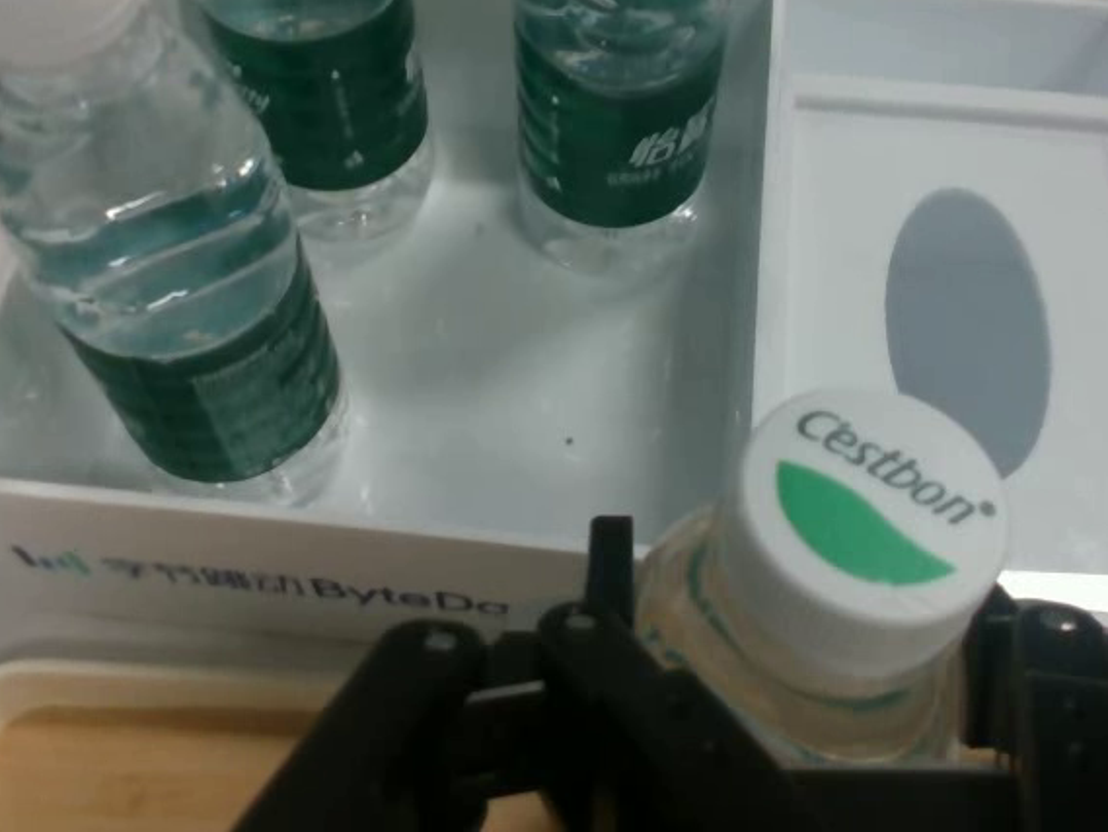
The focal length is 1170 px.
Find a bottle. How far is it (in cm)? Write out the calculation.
Location: (133, 174)
Opposite edges: (15, 248), (266, 147)
Apparent size = √((266 − 15)² + (248 − 147)²) = 271 px
Actual size ≈ 5.5 cm
Distance = focal length × actual size ÷ apparent size = 1170 × 5.5 ÷ 271 = 23.7 cm
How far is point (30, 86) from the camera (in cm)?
21.5
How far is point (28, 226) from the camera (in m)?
0.24
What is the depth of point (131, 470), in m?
0.36
